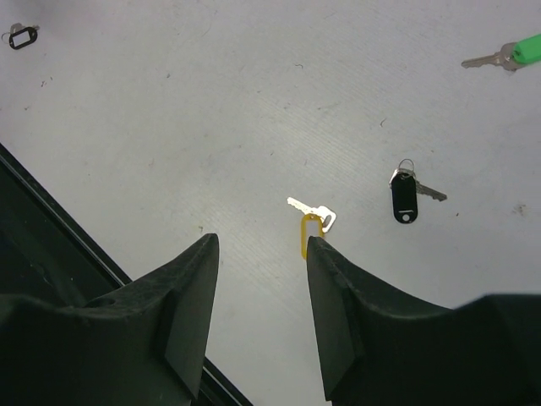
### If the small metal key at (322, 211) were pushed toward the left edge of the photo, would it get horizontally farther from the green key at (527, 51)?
Yes

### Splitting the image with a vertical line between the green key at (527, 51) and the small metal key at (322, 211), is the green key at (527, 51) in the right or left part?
Right

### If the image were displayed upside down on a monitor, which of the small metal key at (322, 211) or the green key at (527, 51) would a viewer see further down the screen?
The green key

